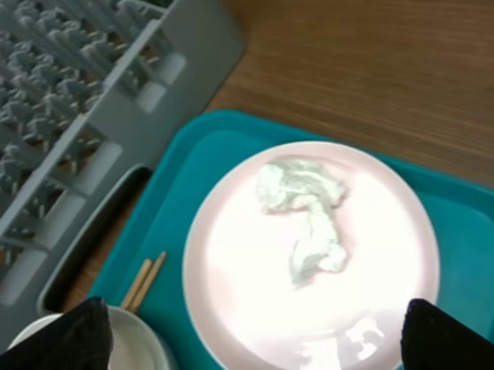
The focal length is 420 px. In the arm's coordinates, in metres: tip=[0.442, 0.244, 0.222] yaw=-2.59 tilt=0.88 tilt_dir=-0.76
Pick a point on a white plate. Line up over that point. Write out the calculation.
White plate: at (305, 342)
Spot straight below the gripper: (346, 341)
Error right in the image ~ -0.030 m
Error up in the image ~ -0.001 m
Image right, in the arm's axes = (cos(yaw), sin(yaw)) = (cos(-2.59), sin(-2.59)) = (-0.852, -0.524)
Image up, in the arm's axes = (-sin(yaw), cos(yaw)) = (0.524, -0.852)
Move = error right * image right + error up * image up = -0.030 * (-0.852, -0.524) + (-0.001) * (0.524, -0.852) = (0.025, 0.017) m
Goal = tip + move = (0.442, 0.244) + (0.025, 0.017) = (0.467, 0.261) m
Distance to move = sqrt(0.025**2 + 0.017**2) = 0.030 m
Lined up already (within 0.02 m)? 0.030 >= 0.02, so no
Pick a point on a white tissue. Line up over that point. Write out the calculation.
White tissue: at (297, 188)
Spot straight below the gripper: (346, 341)
Error right in the image ~ -0.029 m
Error up in the image ~ 0.113 m
Image right, in the arm's axes = (cos(yaw), sin(yaw)) = (cos(-2.59), sin(-2.59)) = (-0.852, -0.524)
Image up, in the arm's axes = (-sin(yaw), cos(yaw)) = (0.524, -0.852)
Move = error right * image right + error up * image up = -0.029 * (-0.852, -0.524) + 0.113 * (0.524, -0.852) = (0.084, -0.081) m
Goal = tip + move = (0.442, 0.244) + (0.084, -0.081) = (0.526, 0.163) m
Distance to move = sqrt(0.084**2 + (-0.081)**2) = 0.117 m
Lined up already (within 0.02 m)? 0.117 >= 0.02, so no
